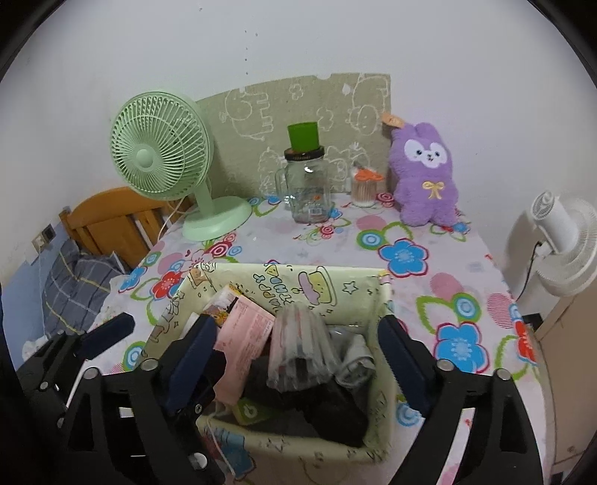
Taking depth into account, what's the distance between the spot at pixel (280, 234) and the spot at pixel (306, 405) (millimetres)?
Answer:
About 326 mm.
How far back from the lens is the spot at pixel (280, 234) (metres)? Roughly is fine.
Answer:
About 0.43 m.
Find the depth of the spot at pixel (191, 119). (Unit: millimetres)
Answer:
About 280 mm.
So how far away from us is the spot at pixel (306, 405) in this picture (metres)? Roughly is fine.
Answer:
About 0.14 m.
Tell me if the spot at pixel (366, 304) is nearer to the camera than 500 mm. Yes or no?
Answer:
Yes.
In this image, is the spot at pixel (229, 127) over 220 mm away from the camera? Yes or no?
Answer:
Yes.
